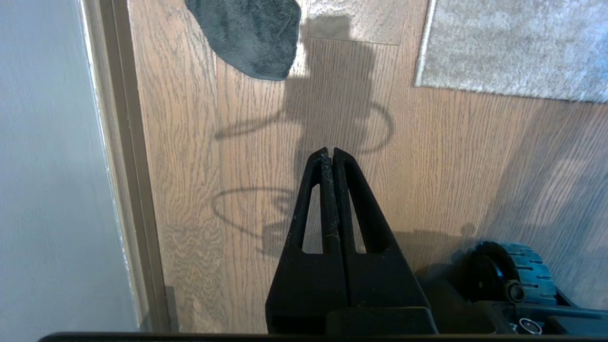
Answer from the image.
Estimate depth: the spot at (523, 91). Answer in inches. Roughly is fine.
17 inches.
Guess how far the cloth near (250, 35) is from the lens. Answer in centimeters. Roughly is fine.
38 centimeters.
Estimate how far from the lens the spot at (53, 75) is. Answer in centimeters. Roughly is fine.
32 centimeters.
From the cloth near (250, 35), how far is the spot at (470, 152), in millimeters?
369 millimeters.
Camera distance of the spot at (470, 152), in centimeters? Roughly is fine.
49 centimeters.
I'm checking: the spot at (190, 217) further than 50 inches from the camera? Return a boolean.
False
